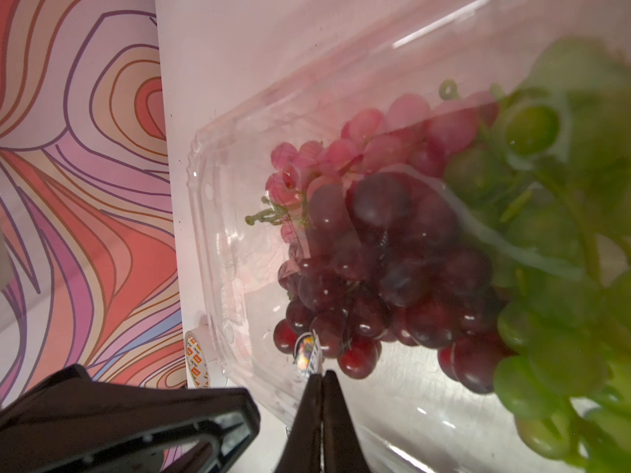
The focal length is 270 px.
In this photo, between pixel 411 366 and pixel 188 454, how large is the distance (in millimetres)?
128

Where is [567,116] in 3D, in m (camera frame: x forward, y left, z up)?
(0.077, -0.076, 0.033)

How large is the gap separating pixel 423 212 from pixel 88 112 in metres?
0.523

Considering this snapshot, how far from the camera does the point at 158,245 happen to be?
517 mm

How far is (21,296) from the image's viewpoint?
1.333 feet

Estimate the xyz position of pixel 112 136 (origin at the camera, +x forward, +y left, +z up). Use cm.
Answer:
(43.9, 32.6, 15.0)

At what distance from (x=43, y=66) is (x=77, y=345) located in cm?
40.0

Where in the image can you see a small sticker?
(308,354)

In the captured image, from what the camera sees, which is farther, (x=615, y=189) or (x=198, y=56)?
(x=198, y=56)

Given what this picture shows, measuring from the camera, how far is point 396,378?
17.9cm

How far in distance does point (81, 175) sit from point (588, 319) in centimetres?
57.3

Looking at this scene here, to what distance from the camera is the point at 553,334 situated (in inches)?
3.12

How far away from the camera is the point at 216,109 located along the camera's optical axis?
305mm

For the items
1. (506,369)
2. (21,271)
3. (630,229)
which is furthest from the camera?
(21,271)

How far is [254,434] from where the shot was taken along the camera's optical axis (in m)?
0.104

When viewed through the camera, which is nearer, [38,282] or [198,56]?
[198,56]

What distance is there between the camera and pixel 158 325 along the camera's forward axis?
54.9 centimetres

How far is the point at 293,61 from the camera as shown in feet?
0.676
